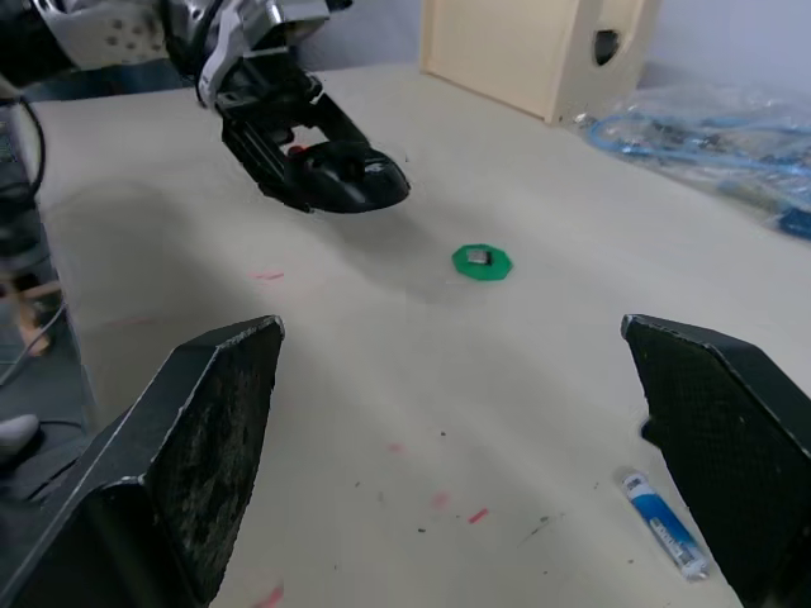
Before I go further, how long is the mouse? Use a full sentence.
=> Measured end to end, the mouse is approximately 7.0 centimetres.
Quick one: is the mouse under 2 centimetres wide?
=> nope
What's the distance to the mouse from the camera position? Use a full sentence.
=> The mouse sits 29.8 centimetres from the camera.
